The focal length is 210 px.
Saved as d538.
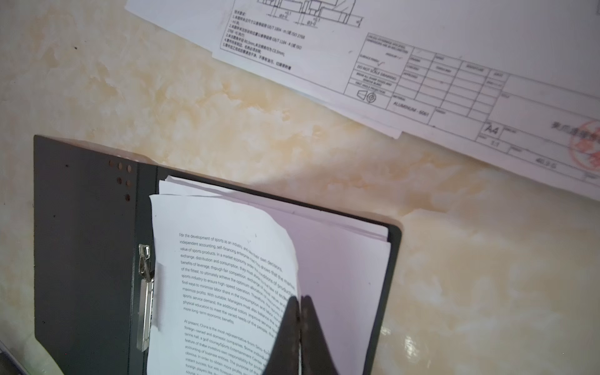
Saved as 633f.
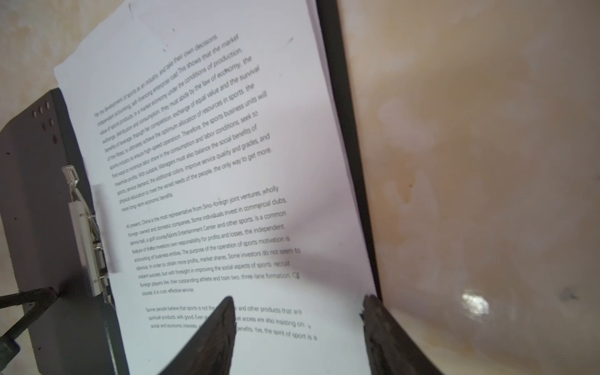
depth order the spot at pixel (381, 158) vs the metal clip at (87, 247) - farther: the metal clip at (87, 247)
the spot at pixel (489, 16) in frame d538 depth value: 12.0 cm
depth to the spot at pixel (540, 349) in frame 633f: 8.0 cm
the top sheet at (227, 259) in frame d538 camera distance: 18.9 cm
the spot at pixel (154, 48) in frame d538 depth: 21.0 cm
